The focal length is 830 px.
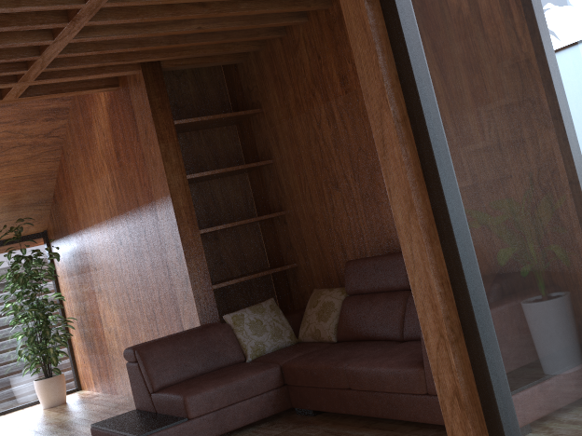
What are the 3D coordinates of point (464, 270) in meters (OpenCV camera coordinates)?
(0.46, 0.14, 2.18)

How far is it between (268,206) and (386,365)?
2.38m

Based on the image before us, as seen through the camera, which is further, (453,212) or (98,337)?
(98,337)

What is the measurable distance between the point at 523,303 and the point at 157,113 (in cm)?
384

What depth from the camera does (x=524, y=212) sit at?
199 cm

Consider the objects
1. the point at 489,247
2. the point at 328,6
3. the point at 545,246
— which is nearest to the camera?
the point at 545,246

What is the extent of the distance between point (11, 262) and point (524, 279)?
609cm

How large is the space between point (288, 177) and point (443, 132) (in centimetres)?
364

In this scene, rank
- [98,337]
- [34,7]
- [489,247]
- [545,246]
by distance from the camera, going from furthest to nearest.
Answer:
1. [98,337]
2. [34,7]
3. [489,247]
4. [545,246]

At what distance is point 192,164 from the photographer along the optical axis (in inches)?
238

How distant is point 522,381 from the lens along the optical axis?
6.93 feet

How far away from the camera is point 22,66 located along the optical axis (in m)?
4.82

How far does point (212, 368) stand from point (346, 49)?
2.08m

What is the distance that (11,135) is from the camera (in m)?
6.73

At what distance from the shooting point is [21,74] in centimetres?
495

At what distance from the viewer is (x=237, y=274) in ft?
20.0

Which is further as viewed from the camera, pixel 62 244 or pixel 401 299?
pixel 62 244

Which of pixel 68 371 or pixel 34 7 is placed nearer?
pixel 34 7

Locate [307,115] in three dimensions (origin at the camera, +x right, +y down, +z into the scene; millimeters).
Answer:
(108, -677, 5449)

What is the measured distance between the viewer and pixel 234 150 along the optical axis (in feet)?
20.5

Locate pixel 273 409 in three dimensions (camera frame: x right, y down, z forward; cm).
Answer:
(-10, 107, 470)

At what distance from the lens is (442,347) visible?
222cm

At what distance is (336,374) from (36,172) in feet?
13.3
